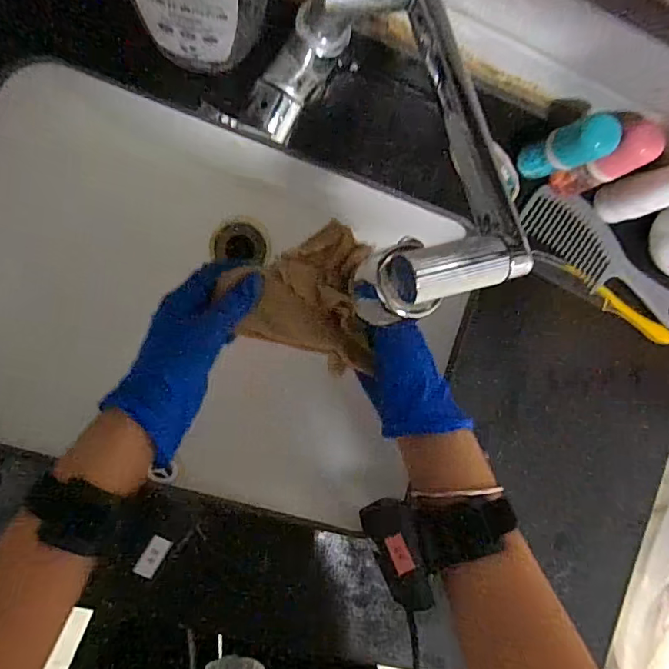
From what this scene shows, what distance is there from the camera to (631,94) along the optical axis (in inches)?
15.40

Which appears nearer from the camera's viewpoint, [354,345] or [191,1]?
[191,1]

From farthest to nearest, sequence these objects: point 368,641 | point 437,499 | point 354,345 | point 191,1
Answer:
1. point 368,641
2. point 354,345
3. point 437,499
4. point 191,1

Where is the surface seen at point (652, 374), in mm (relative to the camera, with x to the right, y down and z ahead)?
(329, 39, 528)

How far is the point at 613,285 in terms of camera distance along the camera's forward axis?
490 mm

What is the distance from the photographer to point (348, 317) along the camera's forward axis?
1.313 feet

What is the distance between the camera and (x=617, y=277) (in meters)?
0.488

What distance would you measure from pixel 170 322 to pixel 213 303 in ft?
0.117

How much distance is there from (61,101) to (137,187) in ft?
0.365

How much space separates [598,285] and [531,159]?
0.141 meters

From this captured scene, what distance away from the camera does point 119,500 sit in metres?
0.424

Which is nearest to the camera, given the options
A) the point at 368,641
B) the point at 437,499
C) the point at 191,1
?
the point at 191,1

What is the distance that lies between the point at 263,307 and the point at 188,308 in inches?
2.25

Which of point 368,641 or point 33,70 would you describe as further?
point 368,641

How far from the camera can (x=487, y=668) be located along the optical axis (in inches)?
13.10

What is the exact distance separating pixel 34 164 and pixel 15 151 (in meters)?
0.021

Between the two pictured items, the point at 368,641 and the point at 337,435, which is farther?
the point at 337,435

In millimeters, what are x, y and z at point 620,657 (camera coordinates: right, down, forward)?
(622, 702, 1145)

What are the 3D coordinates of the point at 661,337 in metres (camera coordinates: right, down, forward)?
(0.327, 0.001, 0.507)

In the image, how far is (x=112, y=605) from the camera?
0.450 metres

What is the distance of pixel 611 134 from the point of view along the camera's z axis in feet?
1.231

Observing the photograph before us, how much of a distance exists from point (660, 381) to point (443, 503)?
12.50 inches

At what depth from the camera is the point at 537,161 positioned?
436mm
